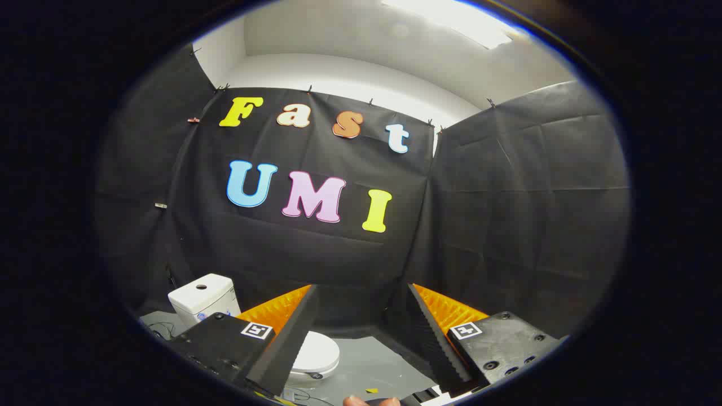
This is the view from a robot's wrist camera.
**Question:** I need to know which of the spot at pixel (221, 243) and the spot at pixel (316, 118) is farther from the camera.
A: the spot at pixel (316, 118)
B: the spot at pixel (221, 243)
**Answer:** A

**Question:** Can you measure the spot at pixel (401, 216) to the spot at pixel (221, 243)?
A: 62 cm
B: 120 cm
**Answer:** B

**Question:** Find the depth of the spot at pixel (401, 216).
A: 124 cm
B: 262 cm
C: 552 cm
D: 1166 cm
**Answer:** A

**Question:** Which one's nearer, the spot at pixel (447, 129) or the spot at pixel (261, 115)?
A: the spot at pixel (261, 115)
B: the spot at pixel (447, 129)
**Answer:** A

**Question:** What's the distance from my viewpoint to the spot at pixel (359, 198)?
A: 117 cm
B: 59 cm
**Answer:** A

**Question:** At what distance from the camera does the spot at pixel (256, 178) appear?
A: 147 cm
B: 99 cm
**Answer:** B

